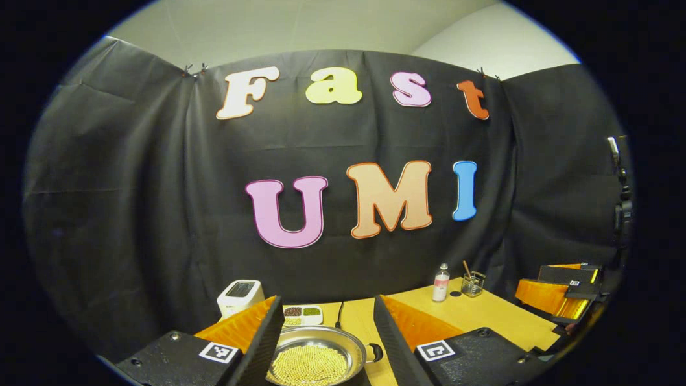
The surface at (181, 264) is how far from the camera? (Unit: m) No need to be exact.
=> 0.60
checking depth order, the surface at (299, 343) or the surface at (151, 193) nearer the camera?
=> surface at (299, 343)
what is distance of the surface at (414, 100) to the camera
(Unit: m) No need to be exact.
=> 0.80
Give the depth of the surface at (253, 147) relative to the camera. (Unit: m) No need to be exact.
=> 0.74
